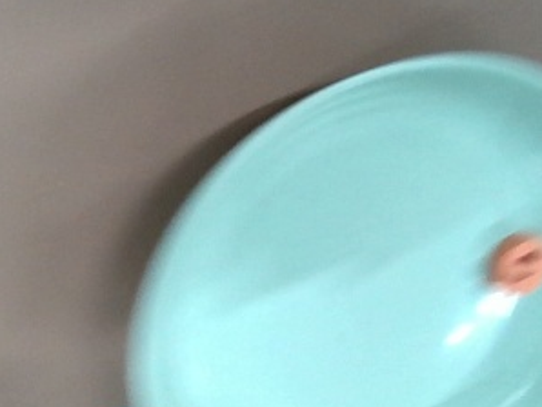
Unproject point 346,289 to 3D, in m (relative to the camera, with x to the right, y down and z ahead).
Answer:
(0.028, 0.033, 0.269)

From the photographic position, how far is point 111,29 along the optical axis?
211 millimetres

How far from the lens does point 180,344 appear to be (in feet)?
0.819

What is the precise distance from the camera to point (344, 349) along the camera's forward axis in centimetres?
27.9

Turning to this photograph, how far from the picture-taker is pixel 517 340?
30.1 cm

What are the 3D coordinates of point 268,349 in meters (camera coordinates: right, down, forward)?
(-0.001, 0.056, 0.267)

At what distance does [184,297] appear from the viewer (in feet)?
0.797

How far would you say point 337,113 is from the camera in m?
0.236

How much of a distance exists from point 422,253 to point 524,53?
0.264 feet

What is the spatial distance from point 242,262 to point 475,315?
10.7 centimetres

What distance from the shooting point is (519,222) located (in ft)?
0.920

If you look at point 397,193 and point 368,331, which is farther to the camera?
point 368,331

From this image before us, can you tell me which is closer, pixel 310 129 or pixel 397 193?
pixel 310 129

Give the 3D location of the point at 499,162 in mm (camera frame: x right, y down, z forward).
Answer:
(84, -15, 267)

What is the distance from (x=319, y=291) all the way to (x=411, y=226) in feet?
0.139

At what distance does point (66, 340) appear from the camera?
243 mm

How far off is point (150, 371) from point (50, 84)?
0.099m

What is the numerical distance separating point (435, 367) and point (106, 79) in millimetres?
181

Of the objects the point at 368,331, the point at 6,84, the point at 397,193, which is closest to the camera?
the point at 6,84

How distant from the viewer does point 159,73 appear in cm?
22.0

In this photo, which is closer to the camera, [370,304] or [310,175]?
[310,175]

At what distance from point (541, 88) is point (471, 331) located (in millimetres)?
109

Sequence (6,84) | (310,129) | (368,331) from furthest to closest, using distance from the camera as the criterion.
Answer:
1. (368,331)
2. (310,129)
3. (6,84)
